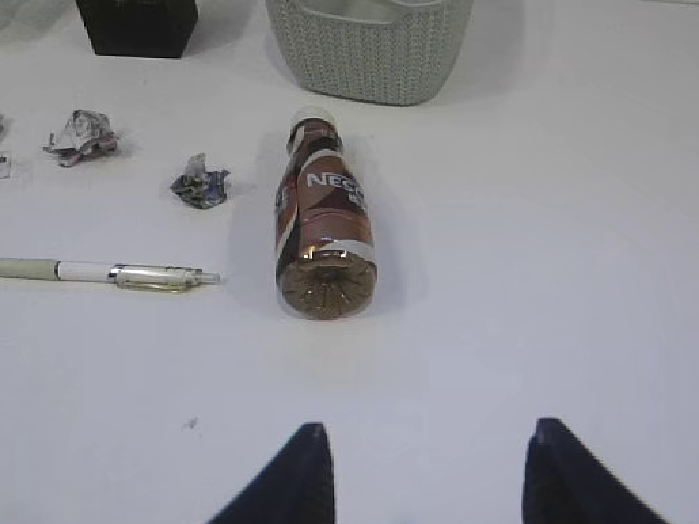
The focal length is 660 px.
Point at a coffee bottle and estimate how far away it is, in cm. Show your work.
Position in the image: (320, 216)
Opposite edges: (276, 219), (368, 217)
Size in pixels = √((368 − 276)² + (219 − 217)²) = 92 px
True size ≈ 5.4 cm
Depth = focal length × true size ÷ size in pixels = 660 × 5.4 ÷ 92 = 38.7 cm
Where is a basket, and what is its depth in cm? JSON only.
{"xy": [368, 54], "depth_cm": 49.6}
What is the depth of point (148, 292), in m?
0.411
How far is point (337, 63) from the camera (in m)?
0.508
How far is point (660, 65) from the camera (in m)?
0.601
